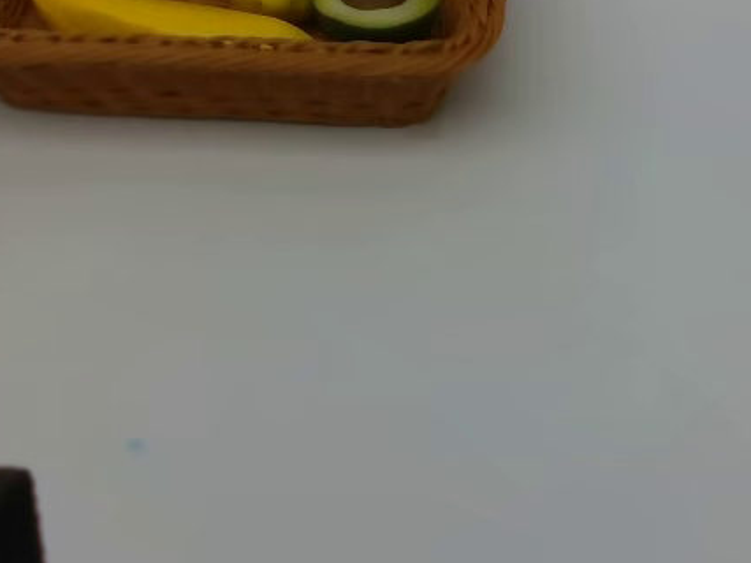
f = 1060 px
Along the direction of approach, how far does the orange-tan basket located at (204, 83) lie ahead of the tips? Use a full sentence.
=> The forward offset of the orange-tan basket from the gripper's fingertips along the tool axis is 40.8 cm.
So is the orange-tan basket left of the fingers, or right of them? Use a full sentence.
=> In this image, the orange-tan basket sits on the gripper's left.
